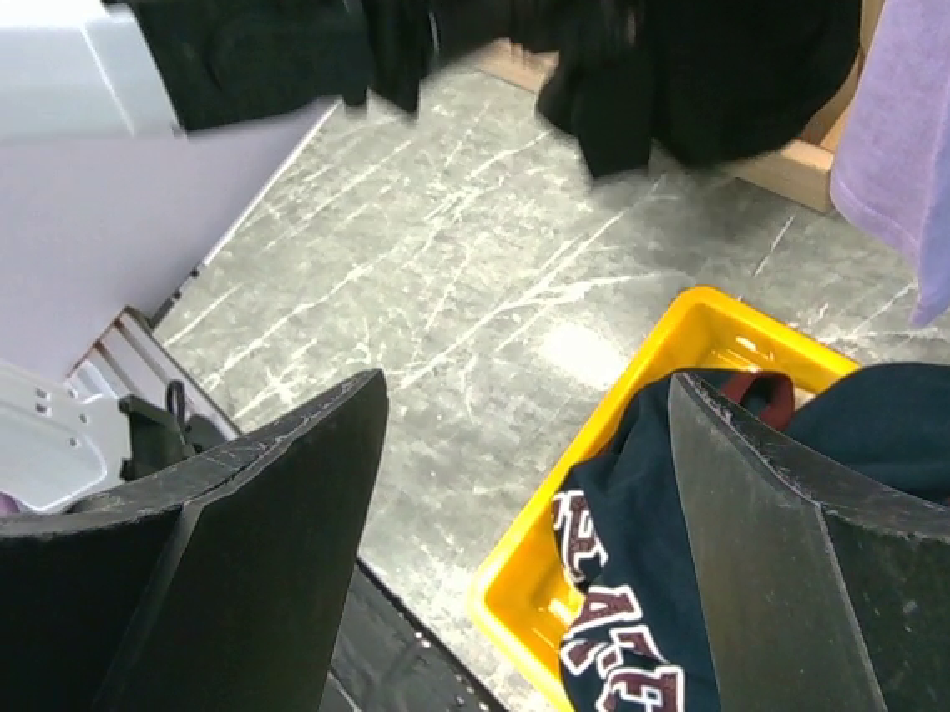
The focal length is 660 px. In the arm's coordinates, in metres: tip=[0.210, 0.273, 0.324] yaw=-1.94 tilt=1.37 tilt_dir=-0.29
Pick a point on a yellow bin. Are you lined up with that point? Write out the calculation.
Yellow bin: pixel (702, 320)
Spot straight below the gripper: (726, 553)
Offset right in the picture ~ 0.007 m, ignoring height (the point only appears left of the landing spot because of the viewpoint)
Offset up in the picture ~ 0.137 m
Picture right, in the arm's axes = (cos(yaw), sin(yaw)) = (cos(-1.94), sin(-1.94)) = (-0.361, -0.933)
Picture up, in the arm's axes = (-sin(yaw), cos(yaw)) = (0.933, -0.361)
Move = offset right * picture right + offset up * picture up = 0.007 * (-0.361, -0.933) + 0.137 * (0.933, -0.361) = (0.125, -0.056) m
Target = tip + move = (0.210, 0.273) + (0.125, -0.056) = (0.335, 0.217) m
Distance to move = sqrt(0.125**2 + (-0.056)**2) = 0.137 m
Lined up (within 0.02 m)? 0.137 >= 0.02, so no
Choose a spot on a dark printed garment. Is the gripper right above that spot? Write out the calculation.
Dark printed garment: pixel (635, 579)
Spot straight below the gripper: (726, 553)
Offset right in the picture ~ -0.029 m
Offset up in the picture ~ -0.023 m
Picture right, in the arm's axes = (cos(yaw), sin(yaw)) = (cos(-1.94), sin(-1.94)) = (-0.361, -0.933)
Picture up, in the arm's axes = (-sin(yaw), cos(yaw)) = (0.933, -0.361)
Move = offset right * picture right + offset up * picture up = -0.029 * (-0.361, -0.933) + (-0.023) * (0.933, -0.361) = (-0.011, 0.035) m
Target = tip + move = (0.210, 0.273) + (-0.011, 0.035) = (0.199, 0.308) m
Distance to move = sqrt((-0.011)**2 + 0.035**2) = 0.037 m
Lined up (within 0.02 m)? 0.037 >= 0.02, so no
